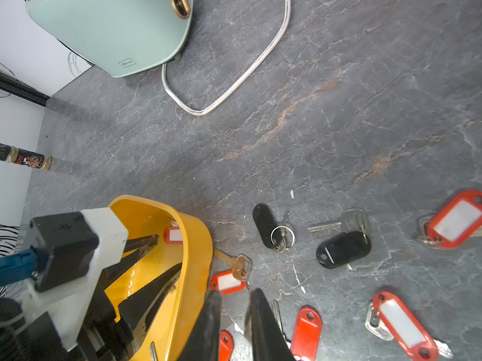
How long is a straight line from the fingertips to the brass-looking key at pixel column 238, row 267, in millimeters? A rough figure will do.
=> About 151 mm
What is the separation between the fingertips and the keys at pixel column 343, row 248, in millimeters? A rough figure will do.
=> About 140 mm
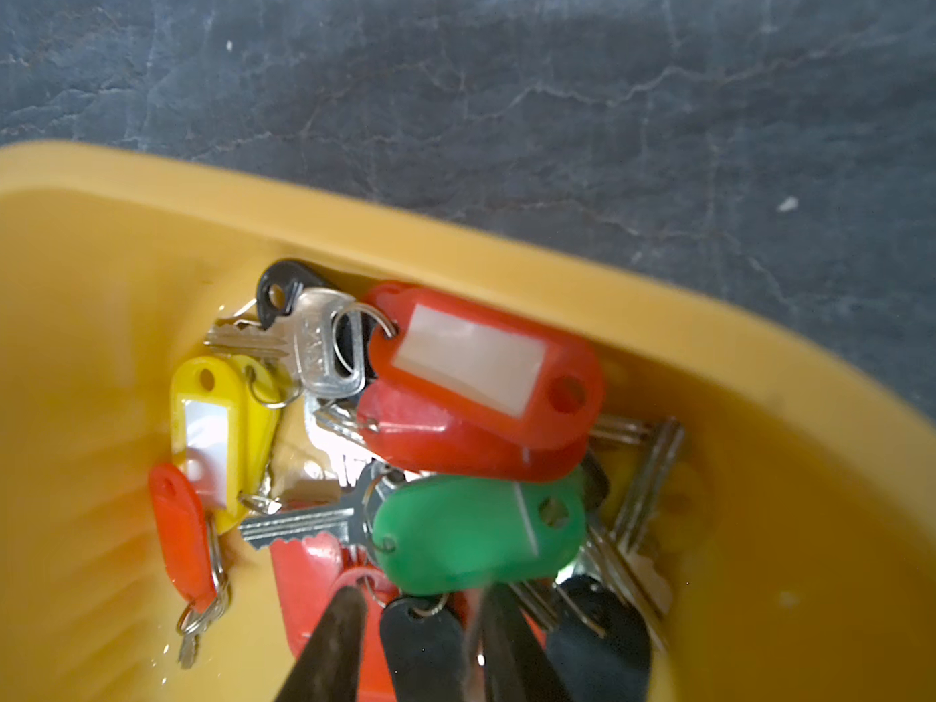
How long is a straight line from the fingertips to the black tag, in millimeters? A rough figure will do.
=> About 26 mm
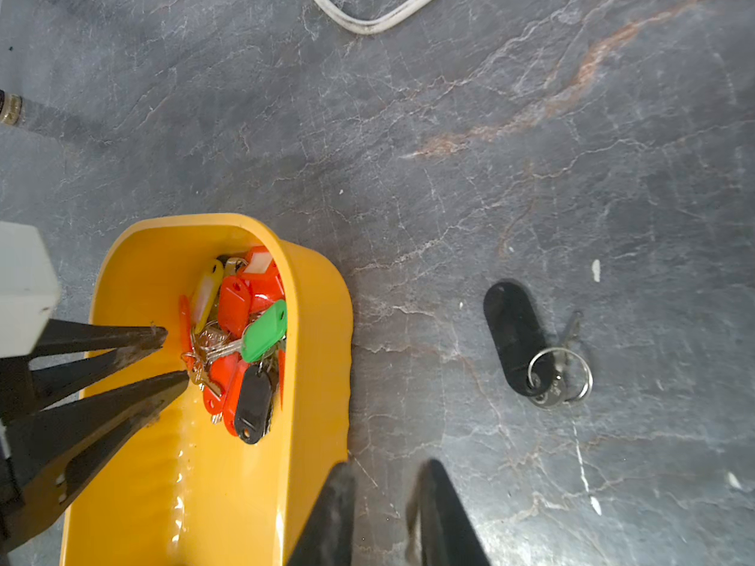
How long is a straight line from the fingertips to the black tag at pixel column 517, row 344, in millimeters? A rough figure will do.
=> About 105 mm
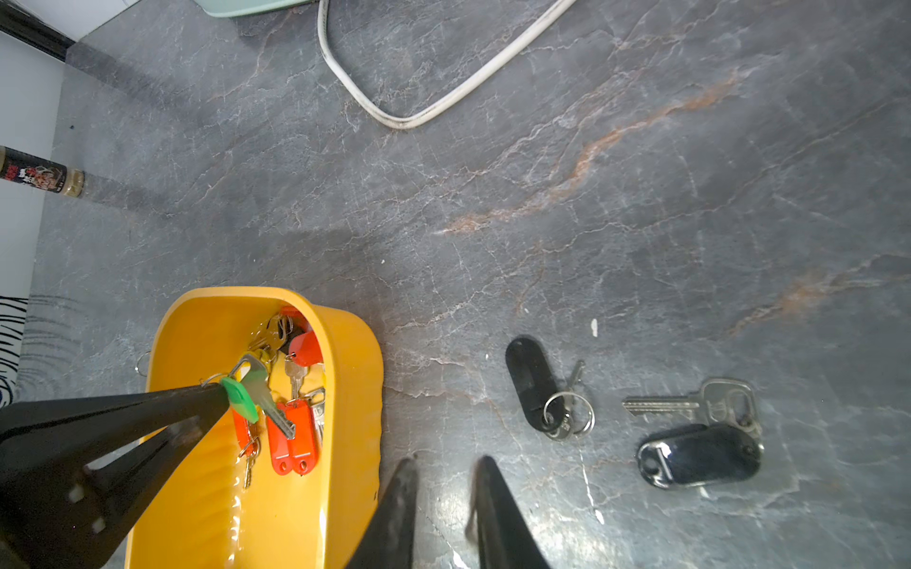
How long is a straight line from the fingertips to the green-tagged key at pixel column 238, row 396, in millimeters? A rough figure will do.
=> About 159 mm
